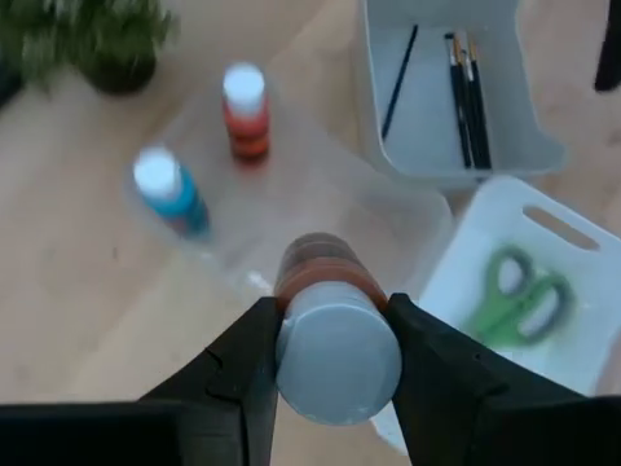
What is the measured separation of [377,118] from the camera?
0.30 m

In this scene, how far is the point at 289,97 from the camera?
0.39 m

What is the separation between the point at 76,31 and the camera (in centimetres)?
23.0

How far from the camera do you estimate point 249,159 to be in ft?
1.14

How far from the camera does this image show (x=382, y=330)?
8.5cm

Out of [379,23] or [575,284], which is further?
[379,23]

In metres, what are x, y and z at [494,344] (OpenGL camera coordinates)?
(0.147, -0.090, -0.341)

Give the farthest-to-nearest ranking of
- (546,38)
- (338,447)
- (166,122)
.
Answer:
(546,38)
(166,122)
(338,447)

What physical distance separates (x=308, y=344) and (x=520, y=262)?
1.096 feet

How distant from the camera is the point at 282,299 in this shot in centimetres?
10.3

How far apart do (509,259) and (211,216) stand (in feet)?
0.84

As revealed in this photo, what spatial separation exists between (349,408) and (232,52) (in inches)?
15.01

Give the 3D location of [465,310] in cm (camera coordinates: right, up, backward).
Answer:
(12.7, -6.4, -35.2)

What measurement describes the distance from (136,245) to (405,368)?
0.30 metres

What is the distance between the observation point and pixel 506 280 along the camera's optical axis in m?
0.36

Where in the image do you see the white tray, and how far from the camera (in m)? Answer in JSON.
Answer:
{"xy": [595, 280], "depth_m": 0.327}

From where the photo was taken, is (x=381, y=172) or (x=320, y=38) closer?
(x=381, y=172)

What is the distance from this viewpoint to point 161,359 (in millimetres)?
316
